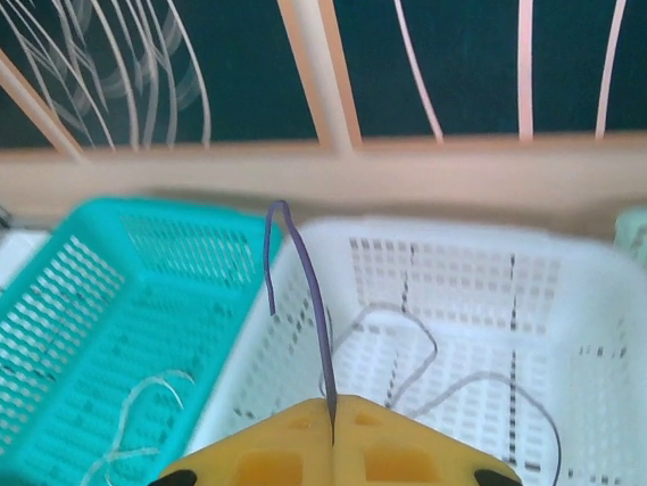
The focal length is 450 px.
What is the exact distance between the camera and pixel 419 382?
1.245 feet

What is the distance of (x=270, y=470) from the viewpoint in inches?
2.76

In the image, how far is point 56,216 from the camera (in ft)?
2.231

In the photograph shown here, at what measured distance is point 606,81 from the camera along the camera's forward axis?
0.331 m

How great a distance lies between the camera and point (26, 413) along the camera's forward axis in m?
0.435

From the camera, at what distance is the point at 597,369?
0.308m

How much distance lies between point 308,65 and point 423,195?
17.4cm

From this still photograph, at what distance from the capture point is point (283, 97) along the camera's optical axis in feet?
1.353

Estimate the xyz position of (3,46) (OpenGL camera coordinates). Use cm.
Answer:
(-31.7, 19.5, -44.7)

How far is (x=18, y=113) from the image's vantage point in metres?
0.523

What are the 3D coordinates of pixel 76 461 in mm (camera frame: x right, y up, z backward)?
(-229, -203, -407)

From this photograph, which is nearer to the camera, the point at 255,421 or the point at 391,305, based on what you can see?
the point at 255,421

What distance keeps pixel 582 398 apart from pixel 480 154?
218 mm

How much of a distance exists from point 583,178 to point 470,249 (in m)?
0.151

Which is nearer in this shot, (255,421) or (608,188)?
(255,421)

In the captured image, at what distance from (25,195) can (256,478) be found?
744mm

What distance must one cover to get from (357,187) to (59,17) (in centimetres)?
31.6

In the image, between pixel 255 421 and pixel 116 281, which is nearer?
pixel 255 421

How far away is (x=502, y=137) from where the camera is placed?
1.278ft

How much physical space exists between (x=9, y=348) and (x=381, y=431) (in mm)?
475

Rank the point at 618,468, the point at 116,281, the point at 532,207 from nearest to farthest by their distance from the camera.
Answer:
the point at 618,468 < the point at 532,207 < the point at 116,281

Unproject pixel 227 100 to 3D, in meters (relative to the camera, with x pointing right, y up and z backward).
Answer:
(-0.091, 0.135, -0.432)

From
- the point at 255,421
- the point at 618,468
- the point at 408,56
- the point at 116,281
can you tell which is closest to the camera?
the point at 618,468
